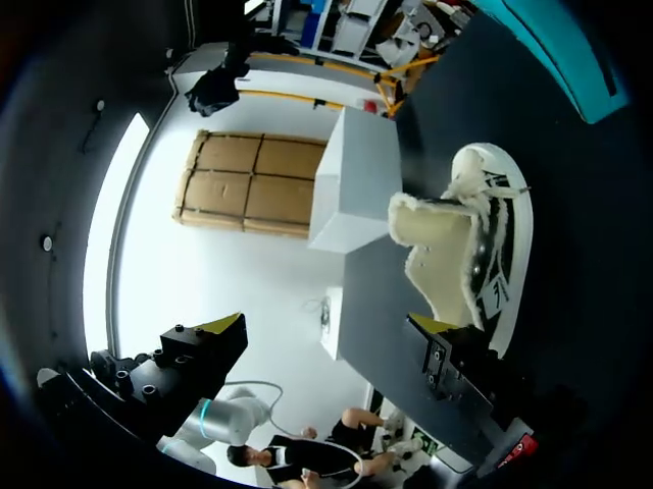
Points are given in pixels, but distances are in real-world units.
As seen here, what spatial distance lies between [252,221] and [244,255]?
0.875 ft

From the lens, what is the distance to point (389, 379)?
357 millimetres

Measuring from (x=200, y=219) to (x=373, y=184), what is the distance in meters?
1.397

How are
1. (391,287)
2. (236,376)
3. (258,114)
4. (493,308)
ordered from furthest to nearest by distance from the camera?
1. (258,114)
2. (236,376)
3. (391,287)
4. (493,308)

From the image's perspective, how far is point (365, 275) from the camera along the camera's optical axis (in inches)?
22.54

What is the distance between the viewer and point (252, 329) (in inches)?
55.96

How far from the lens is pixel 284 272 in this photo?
154.3 cm

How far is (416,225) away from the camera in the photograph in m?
0.201

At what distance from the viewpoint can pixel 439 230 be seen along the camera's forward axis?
204 mm

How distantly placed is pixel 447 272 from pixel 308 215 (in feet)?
4.392

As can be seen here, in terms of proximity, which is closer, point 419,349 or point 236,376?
point 419,349

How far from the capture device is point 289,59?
1.395 m

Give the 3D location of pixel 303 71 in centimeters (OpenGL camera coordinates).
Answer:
(-21.8, 165.1, -161.5)

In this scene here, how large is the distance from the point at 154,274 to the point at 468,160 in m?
1.938

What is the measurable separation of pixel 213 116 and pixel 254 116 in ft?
1.434

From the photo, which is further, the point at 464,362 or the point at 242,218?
the point at 242,218

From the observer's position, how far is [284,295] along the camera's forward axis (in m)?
1.515

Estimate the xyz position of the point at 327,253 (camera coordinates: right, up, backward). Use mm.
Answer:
(8, -91, -1619)

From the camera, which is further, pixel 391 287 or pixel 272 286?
pixel 272 286

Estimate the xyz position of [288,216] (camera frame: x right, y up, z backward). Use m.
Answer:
(-0.262, 0.172, -1.480)

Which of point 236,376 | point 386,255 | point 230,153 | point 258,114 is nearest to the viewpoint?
point 386,255

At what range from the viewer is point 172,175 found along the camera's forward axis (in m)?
1.484

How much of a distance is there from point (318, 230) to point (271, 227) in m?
0.804
